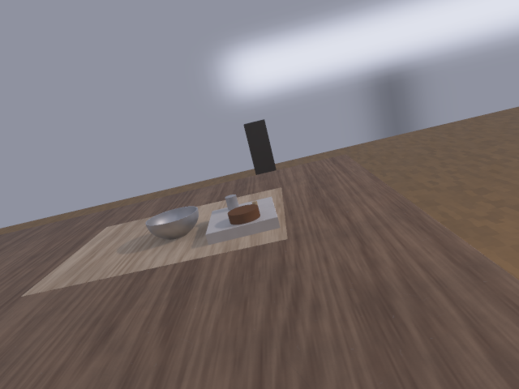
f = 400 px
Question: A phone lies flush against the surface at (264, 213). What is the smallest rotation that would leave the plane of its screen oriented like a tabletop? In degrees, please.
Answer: Around 1°

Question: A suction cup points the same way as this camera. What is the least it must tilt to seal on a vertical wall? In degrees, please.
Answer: Around 13°

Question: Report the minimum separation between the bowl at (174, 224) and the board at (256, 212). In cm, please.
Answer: Around 2 cm

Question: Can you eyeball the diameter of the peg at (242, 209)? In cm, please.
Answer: Around 5 cm

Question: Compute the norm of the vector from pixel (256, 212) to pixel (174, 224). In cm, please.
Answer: Around 13 cm

